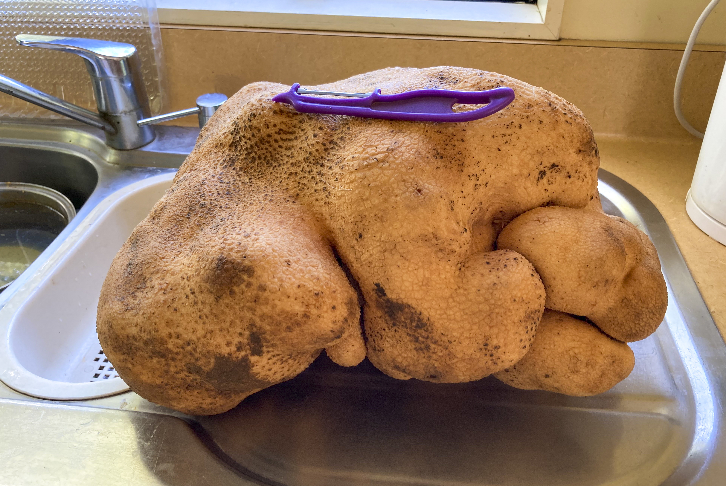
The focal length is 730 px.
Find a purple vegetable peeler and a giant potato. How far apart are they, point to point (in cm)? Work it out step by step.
Purple vegetable peeler: pixel (401, 102), depth ≈ 52.6 cm
Giant potato: pixel (340, 237), depth ≈ 50.3 cm
Offset across the image ≈ 10.6 cm
Depth offset = 52.6 − 50.3 = 2.3 cm
Distance = √(offset across the image² + depth offset²) = √(10.6² + 2.3²) = 10.8 cm
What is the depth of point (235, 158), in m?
0.548
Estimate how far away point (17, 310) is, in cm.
68.5
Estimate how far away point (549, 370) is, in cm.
52.5
